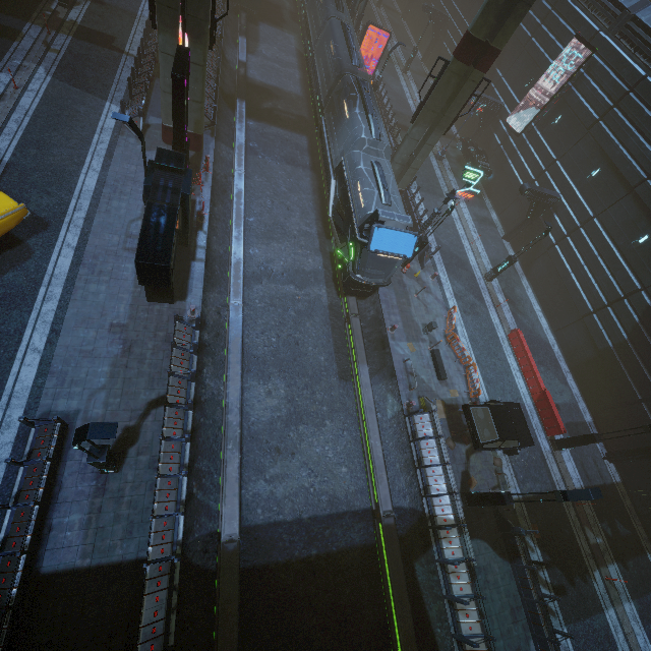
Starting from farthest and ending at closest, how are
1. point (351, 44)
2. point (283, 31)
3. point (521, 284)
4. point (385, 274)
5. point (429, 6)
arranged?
point (429, 6)
point (283, 31)
point (521, 284)
point (351, 44)
point (385, 274)

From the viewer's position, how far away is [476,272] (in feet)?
80.8

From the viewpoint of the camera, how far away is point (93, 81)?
19.5 m

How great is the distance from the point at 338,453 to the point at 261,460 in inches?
143

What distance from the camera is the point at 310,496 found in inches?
558

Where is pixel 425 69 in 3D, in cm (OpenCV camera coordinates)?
(1270, -3242, 4125)

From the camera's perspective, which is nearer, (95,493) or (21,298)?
(95,493)

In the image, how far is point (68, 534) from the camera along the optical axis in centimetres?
1012

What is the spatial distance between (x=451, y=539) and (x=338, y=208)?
58.2 ft

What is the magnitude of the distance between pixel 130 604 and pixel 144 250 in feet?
36.8

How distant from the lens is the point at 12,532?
9445mm

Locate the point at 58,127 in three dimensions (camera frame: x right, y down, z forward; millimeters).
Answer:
(-13971, -10352, 17031)

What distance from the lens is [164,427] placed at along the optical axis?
11.8m

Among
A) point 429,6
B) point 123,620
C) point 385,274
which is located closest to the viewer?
point 123,620

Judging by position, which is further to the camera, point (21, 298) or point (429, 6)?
point (429, 6)

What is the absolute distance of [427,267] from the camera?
22781mm

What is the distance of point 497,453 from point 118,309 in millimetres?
19929

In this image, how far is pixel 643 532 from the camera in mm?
18609

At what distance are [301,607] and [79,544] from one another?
8.03 metres

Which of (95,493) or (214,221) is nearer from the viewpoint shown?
(95,493)

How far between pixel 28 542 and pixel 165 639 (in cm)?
486

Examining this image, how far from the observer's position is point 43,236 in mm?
14125

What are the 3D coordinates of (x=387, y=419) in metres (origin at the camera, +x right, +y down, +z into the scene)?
(3.19, 4.88, 16.89)
